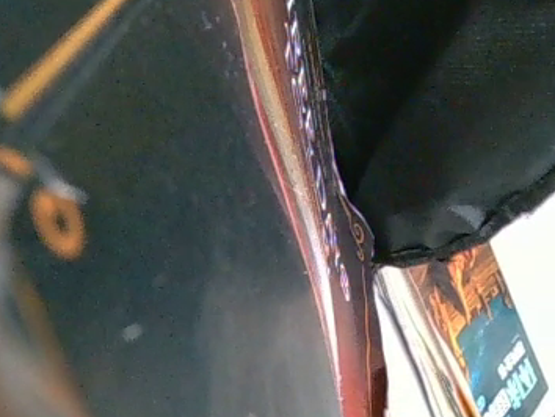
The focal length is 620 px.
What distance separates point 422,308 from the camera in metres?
0.447

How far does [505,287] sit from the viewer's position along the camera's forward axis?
1.814 feet

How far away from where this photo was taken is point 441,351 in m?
0.453

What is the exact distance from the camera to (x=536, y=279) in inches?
23.59

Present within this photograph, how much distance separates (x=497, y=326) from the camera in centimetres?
52.4

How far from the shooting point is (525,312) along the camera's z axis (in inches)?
22.45

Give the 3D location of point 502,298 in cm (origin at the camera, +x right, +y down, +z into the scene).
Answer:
(20.3, 8.1, 54.2)

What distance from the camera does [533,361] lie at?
0.551 m

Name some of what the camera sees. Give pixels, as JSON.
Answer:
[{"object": "bag", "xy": [482, 74]}]

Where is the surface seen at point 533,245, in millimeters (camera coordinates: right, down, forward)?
(260, 37, 611)

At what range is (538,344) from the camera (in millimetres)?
571
